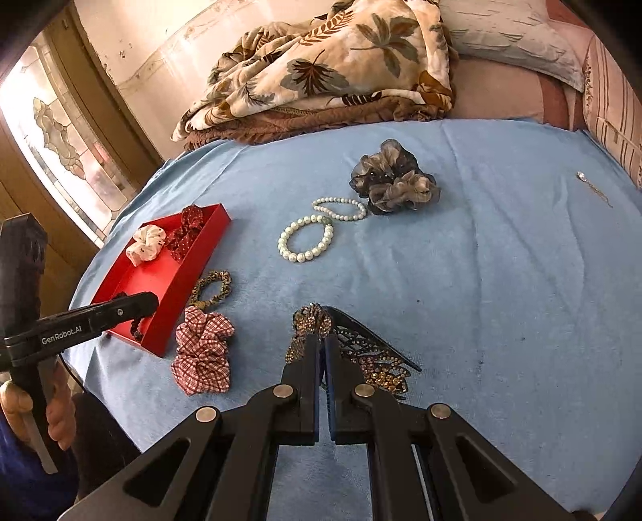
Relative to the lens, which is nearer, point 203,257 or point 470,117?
point 203,257

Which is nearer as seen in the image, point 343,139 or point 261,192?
point 261,192

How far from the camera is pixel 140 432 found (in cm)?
18.3

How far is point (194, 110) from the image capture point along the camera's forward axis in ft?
2.014

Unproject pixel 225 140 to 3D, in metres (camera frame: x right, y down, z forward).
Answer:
(-0.264, -0.394, 0.596)

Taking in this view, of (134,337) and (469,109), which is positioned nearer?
(134,337)

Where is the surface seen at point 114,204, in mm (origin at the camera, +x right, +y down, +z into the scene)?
(-996, -359, 868)

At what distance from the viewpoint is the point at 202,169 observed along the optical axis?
1.915ft

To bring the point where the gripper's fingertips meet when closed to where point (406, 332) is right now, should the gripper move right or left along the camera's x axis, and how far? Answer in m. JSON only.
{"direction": "right", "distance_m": 0.070}

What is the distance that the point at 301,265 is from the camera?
0.264 meters

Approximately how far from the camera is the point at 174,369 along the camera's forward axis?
0.193 meters

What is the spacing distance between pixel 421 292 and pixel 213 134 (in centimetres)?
76.9

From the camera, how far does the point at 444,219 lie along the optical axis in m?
0.240

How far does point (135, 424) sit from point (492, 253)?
433mm

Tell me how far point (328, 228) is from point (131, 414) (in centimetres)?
33.7

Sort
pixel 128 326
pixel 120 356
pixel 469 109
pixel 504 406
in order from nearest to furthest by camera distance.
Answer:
pixel 504 406 < pixel 120 356 < pixel 128 326 < pixel 469 109

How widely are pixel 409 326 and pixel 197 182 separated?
0.590 m

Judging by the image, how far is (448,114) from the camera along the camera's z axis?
0.399 m

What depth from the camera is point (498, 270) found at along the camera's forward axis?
184 millimetres

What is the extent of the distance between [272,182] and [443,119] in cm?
38.8

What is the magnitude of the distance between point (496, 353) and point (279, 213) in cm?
30.9

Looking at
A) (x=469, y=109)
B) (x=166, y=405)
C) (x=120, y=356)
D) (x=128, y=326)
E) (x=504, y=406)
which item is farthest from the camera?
(x=469, y=109)

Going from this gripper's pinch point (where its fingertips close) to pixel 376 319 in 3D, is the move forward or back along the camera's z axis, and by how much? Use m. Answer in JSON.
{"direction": "forward", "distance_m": 0.070}

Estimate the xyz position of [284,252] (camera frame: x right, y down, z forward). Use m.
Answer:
(-0.037, -0.028, 0.276)

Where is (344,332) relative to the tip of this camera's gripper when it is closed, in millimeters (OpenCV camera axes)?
(15, -4, 12)

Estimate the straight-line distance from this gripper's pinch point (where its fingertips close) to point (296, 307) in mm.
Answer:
105

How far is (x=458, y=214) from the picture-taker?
23.7 centimetres
